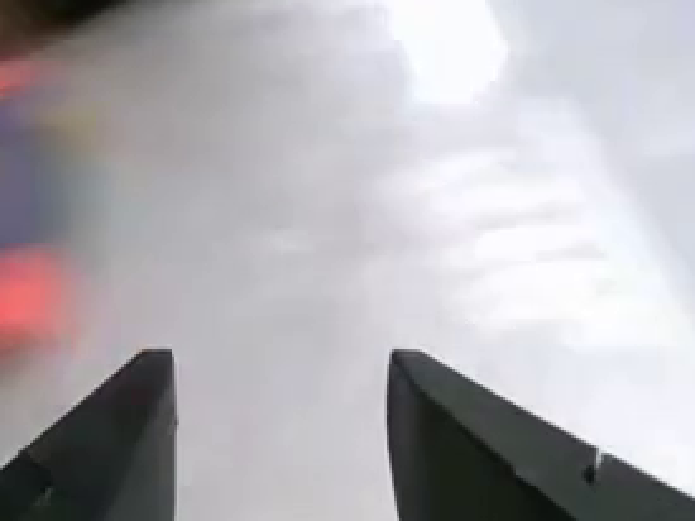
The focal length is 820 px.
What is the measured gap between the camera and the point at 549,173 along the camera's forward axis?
0.942ft

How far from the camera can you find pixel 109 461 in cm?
7.1

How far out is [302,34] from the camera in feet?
1.210

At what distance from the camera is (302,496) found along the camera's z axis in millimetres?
250

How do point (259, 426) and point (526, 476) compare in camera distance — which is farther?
point (259, 426)

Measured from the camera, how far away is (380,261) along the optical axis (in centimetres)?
28.8

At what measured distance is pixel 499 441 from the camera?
8.1cm

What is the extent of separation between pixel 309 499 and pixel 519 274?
95mm

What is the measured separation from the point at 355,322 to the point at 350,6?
16.1 cm

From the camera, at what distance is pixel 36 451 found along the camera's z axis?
2.84 inches

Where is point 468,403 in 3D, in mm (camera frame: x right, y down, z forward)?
(12, 15, 91)

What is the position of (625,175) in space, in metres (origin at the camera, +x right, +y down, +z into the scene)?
(0.085, -0.027, 0.278)

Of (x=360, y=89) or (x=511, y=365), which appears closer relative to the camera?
(x=511, y=365)

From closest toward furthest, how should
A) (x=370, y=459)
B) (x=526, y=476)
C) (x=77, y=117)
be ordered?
1. (x=526, y=476)
2. (x=370, y=459)
3. (x=77, y=117)

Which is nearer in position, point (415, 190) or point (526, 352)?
point (526, 352)

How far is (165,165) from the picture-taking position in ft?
1.144

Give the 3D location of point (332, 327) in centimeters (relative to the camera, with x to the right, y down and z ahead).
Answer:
(-0.6, 2.2, 28.0)

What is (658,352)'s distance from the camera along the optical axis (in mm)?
243

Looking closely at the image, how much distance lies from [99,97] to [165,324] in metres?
0.148

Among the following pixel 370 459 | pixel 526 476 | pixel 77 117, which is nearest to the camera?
pixel 526 476

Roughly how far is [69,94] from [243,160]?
4.93 inches

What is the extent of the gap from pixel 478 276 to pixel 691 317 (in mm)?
60

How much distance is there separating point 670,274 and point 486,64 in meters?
0.111
